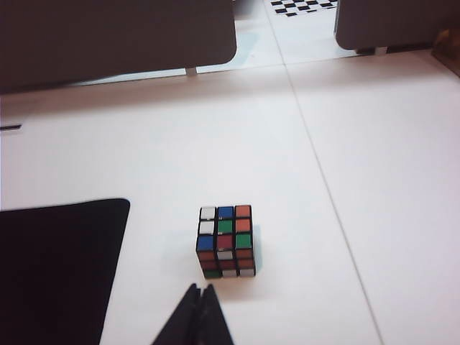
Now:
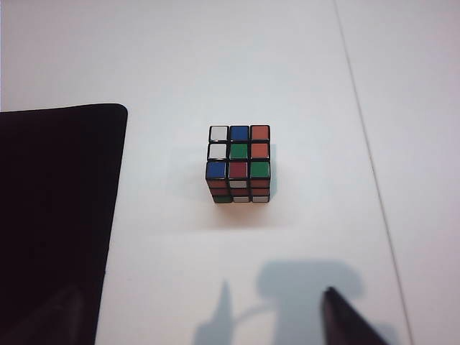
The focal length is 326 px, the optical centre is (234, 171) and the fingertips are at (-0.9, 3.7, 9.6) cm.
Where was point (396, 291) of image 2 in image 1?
out of view
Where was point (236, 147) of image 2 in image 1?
[223, 223]
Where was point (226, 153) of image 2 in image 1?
[214, 229]
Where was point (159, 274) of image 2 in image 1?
out of view
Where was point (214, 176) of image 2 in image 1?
[203, 248]
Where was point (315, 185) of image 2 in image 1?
[296, 259]
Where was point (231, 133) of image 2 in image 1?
[218, 212]
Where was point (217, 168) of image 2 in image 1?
[206, 242]
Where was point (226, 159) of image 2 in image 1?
[214, 233]
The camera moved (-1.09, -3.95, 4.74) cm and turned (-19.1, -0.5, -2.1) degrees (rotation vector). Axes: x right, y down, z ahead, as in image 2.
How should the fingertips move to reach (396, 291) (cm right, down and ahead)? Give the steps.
Same point in image 1: out of view, so can't triangulate
Depth ≈ 29.0 cm
Right of the camera = (x - centre x) * depth / focal length = (396 - 234) * 29.0 / 326 = 14.4 cm
Down from the camera = (y - centre y) * depth / focal length = (291 - 171) * 29.0 / 326 = 10.7 cm
Offset = (right, down, depth) - fingertips = (14.4, 10.7, 29.0) - (-0.9, 3.7, 9.6) = (15.3, 7.0, 19.4) cm
Is that point where the fingertips would close? no
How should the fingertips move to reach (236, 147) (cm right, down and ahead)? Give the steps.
Same point in image 1: (223, 223)
Lens distortion: small
With the camera's turn undone = (223, 223) rotated by (19.1, 0.5, 2.1) degrees = (226, 113)
Disparity in y = 113 - 147 = -34 px
Pixels from centre = 113 - 171 = -58 px
Depth = (focal length * move down - pixels from centre * move ahead) / disparity = (326 * (-3.95) - (-58) * 4.74) / (-34) = (-1287.7 - (-274.92)) / (-34) = -1012.78 / (-34) = 29.8 cm
Right of the camera = (x - centre x) * depth / focal length = (236 - 234) * 29.8 / 326 = 0.2 cm
Down from the camera = (y - centre y) * depth / focal length = (147 - 171) * 29.8 / 326 = -2.2 cm
Offset = (right, down, depth) - fingertips = (0.2, -2.2, 29.8) - (-0.9, 3.7, 9.6) = (1.1, -5.9, 20.2) cm
Is that point where the fingertips would close? no
